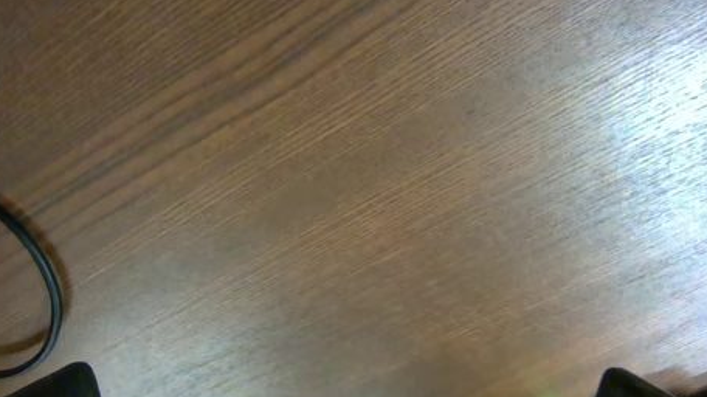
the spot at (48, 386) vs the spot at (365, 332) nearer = The spot at (48, 386).
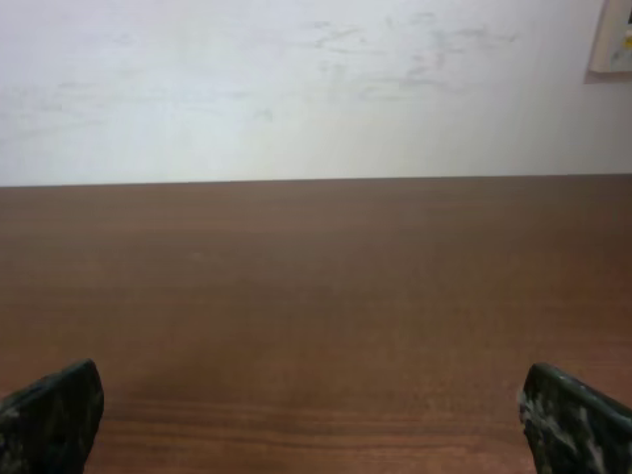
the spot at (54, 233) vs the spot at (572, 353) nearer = The spot at (572, 353).
